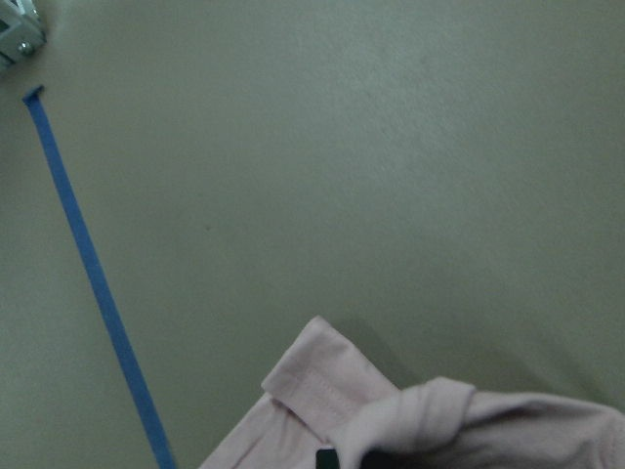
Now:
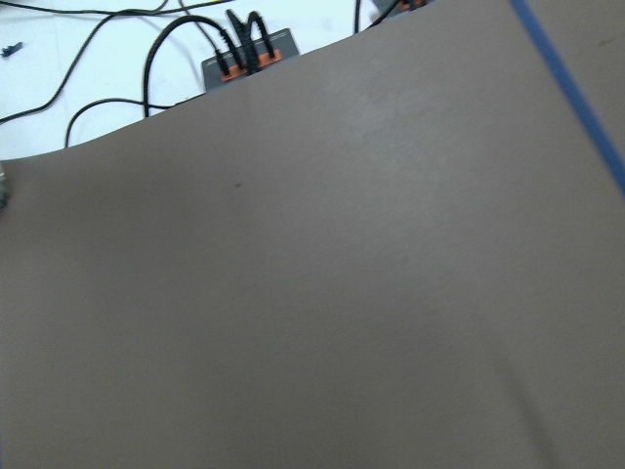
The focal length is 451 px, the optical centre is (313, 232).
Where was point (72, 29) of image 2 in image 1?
out of view
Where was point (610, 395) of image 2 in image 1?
out of view
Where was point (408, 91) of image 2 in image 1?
out of view
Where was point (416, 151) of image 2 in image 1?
out of view
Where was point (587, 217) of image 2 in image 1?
out of view
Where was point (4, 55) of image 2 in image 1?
out of view
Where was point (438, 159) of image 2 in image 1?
out of view
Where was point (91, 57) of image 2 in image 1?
out of view
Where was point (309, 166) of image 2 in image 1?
out of view
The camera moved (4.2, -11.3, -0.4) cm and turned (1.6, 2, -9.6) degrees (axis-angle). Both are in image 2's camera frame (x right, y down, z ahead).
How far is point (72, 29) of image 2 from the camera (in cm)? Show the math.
Same point in image 1: out of view, so can't triangulate
Depth by eye: about 51.6 cm
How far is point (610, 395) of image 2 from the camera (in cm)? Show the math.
Same point in image 1: out of view, so can't triangulate
Depth by eye: about 22.3 cm
